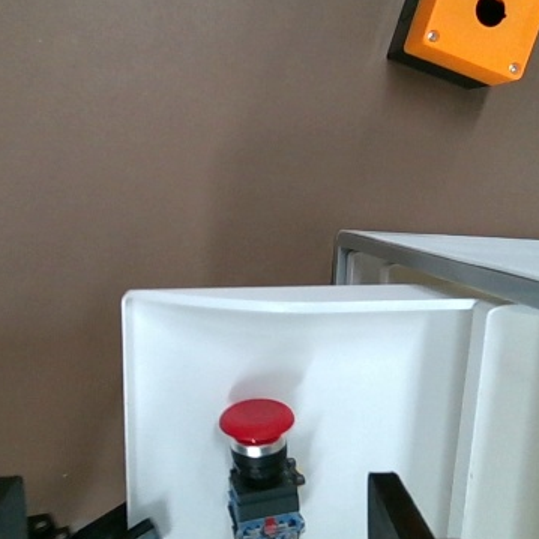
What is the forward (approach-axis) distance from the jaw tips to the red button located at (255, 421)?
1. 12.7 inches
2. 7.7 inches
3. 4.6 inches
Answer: 3
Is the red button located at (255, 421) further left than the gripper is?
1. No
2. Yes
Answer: 1
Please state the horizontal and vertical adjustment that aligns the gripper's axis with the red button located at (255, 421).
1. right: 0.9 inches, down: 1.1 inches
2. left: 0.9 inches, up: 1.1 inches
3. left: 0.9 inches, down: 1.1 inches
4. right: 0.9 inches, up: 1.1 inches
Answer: 1
